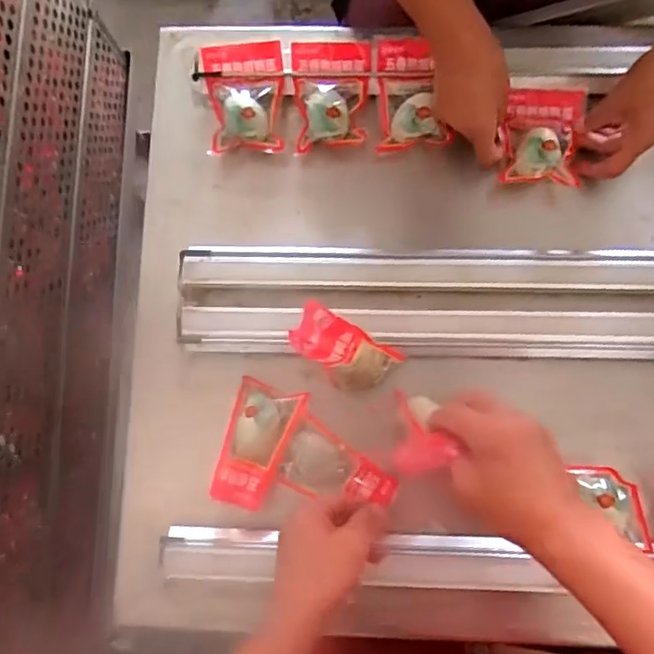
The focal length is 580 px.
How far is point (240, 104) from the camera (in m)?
0.623
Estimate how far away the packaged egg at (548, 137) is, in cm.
62.9
